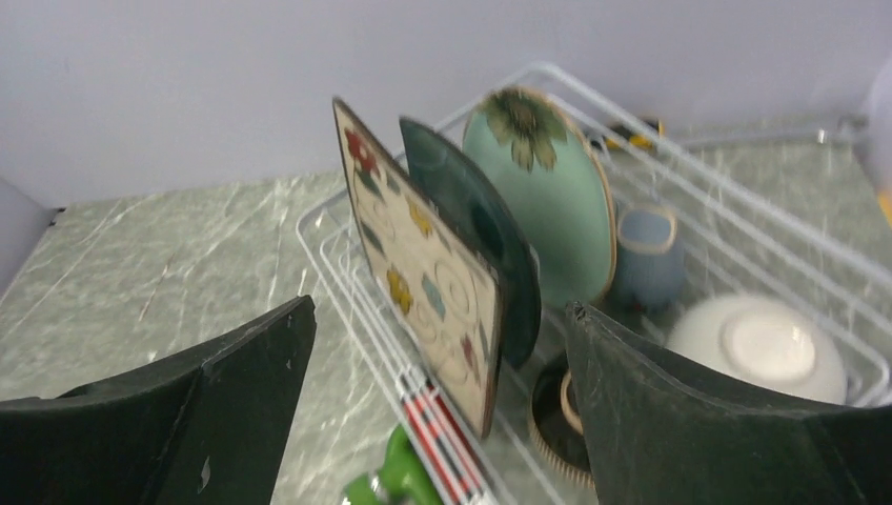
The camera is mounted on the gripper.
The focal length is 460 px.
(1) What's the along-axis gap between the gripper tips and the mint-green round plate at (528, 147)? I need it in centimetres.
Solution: About 23.3 cm.
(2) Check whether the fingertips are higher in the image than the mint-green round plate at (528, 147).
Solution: No.
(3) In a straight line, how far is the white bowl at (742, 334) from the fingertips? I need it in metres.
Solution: 0.257 m.
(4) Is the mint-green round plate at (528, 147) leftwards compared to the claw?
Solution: no
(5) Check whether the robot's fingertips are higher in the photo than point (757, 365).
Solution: Yes.
